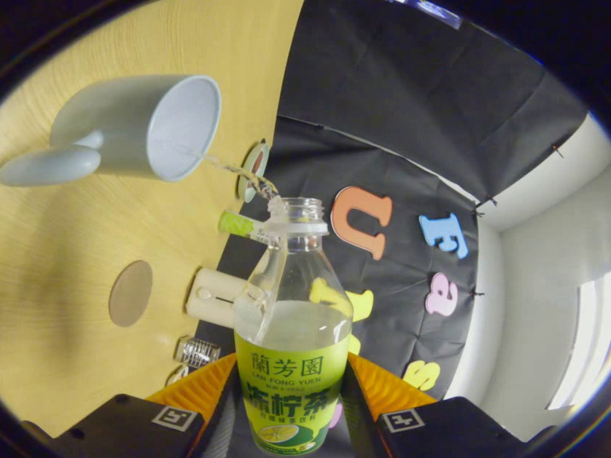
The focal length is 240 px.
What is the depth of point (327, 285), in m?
0.105
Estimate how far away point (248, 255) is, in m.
0.834
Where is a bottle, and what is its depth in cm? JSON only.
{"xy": [293, 309], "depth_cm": 9.9}
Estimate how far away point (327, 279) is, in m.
0.107
